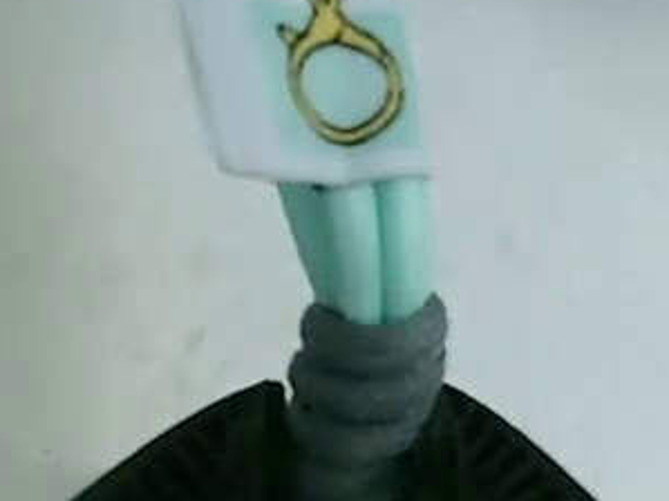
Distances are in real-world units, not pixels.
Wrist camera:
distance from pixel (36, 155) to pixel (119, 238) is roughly 3.6 cm
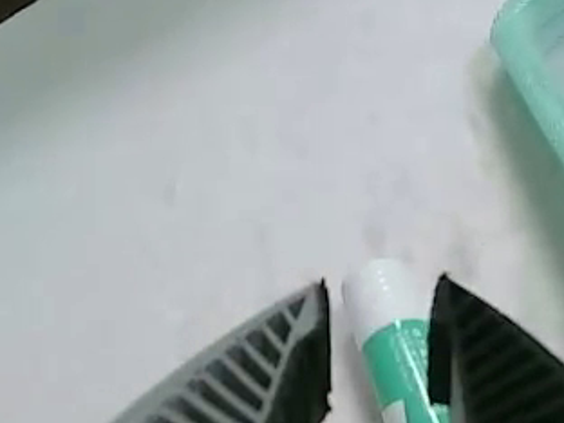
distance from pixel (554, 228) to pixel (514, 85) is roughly 5.7 cm
